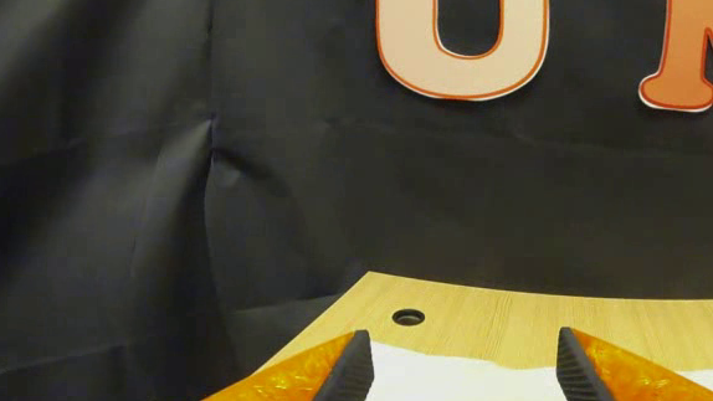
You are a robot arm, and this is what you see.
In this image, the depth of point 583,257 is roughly 59 cm.
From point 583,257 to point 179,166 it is 73 cm.
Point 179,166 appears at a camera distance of 66 cm.
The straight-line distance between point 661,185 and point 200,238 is 82 cm.
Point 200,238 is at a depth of 72 cm.
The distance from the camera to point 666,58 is 41 cm.
